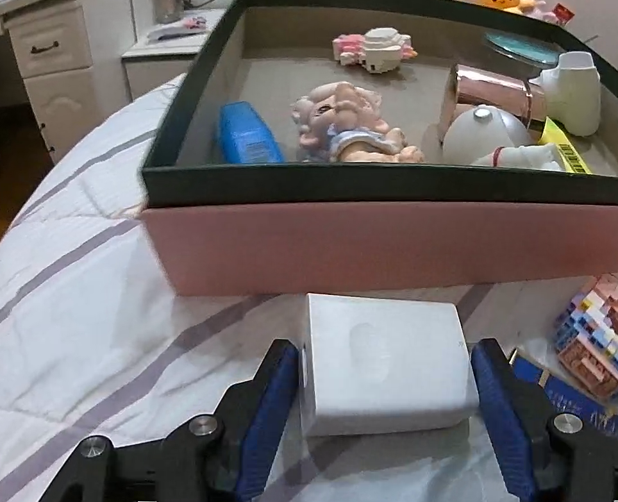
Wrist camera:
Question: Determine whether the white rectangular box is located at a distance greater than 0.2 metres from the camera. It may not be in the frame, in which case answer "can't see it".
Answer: No.

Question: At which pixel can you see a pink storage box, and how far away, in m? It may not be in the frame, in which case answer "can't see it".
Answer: 434,242, 0.129 metres

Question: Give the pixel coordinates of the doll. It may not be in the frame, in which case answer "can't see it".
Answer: 352,126

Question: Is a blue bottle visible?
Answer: Yes.

